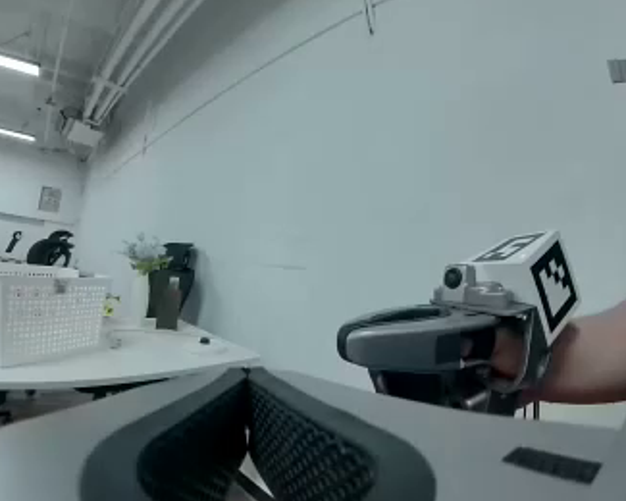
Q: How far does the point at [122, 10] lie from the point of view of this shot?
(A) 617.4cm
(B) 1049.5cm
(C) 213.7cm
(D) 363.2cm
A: (C) 213.7cm
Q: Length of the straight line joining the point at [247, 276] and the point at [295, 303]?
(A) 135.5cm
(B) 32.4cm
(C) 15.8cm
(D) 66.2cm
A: (B) 32.4cm
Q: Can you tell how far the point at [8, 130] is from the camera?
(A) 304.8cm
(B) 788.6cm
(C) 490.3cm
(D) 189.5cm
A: (A) 304.8cm
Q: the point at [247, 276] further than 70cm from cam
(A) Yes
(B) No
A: (A) Yes
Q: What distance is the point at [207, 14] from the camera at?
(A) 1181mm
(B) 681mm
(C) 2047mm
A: (C) 2047mm
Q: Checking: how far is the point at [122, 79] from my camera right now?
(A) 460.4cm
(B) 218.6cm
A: (B) 218.6cm
